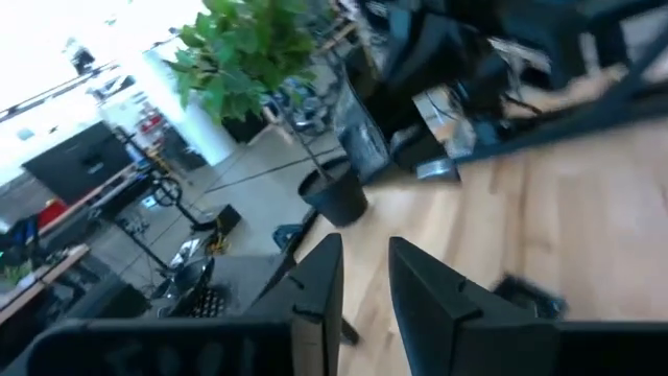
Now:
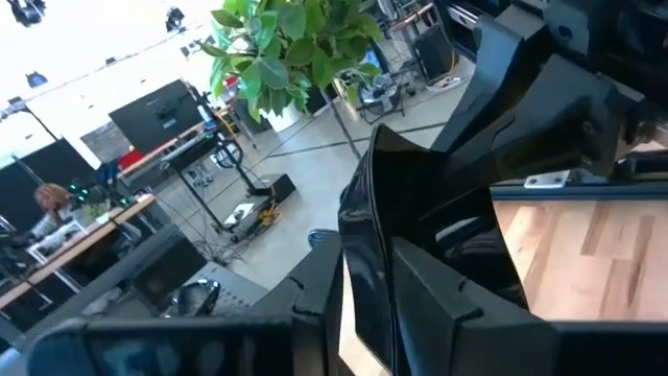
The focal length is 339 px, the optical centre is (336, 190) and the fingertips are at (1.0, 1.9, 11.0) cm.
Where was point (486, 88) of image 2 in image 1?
[400, 43]
